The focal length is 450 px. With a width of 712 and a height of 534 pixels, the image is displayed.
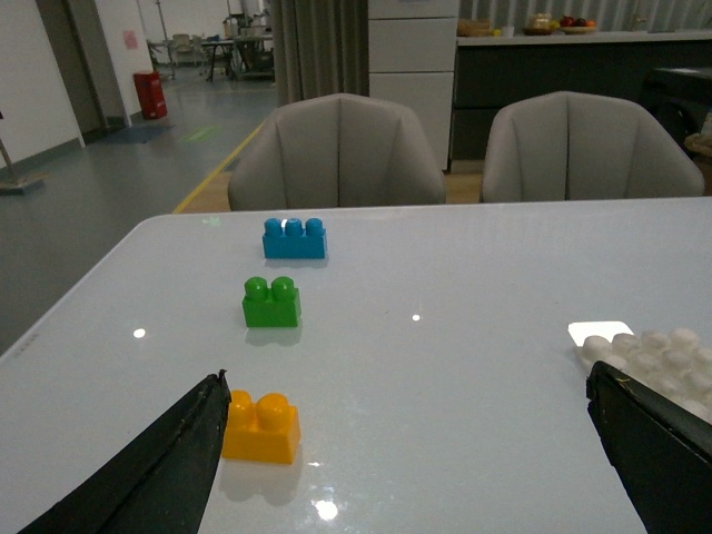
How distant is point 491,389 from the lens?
45.3 centimetres

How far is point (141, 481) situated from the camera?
0.068m

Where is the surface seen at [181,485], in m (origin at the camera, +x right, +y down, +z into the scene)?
(-0.031, 0.038, 0.079)

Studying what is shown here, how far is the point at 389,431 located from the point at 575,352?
0.782 feet

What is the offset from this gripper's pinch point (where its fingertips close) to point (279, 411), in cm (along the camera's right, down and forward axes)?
(-7.1, 9.1, 26.1)

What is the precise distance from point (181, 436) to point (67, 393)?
1.603 ft

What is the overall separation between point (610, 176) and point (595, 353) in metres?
0.710

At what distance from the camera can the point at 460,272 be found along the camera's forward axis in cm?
66.1

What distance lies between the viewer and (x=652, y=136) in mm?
969

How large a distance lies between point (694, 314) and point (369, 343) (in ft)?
1.344

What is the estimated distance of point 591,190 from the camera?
102.3cm

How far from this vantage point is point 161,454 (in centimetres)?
7.4

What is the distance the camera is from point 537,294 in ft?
1.970

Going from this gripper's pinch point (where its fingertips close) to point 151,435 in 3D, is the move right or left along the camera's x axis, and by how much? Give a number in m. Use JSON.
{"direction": "left", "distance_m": 0.045}

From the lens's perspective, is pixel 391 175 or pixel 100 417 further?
pixel 391 175

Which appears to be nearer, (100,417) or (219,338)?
(100,417)

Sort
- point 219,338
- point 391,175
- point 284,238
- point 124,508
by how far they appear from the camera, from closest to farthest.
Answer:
1. point 124,508
2. point 219,338
3. point 284,238
4. point 391,175

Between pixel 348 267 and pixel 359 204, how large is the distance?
1.230 feet

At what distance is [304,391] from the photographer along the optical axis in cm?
45.8

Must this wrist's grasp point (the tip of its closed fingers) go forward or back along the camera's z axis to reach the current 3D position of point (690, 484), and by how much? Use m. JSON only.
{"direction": "back", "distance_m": 0.028}

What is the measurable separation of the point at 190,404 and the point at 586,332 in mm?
539

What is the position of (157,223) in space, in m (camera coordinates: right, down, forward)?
(-0.384, -0.098, 0.855)

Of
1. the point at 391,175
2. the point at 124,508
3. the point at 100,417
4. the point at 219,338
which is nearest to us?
the point at 124,508

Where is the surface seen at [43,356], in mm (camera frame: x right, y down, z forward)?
(-370, 98, 522)

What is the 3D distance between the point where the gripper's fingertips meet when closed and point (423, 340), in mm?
432

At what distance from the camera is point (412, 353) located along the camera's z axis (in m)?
0.506
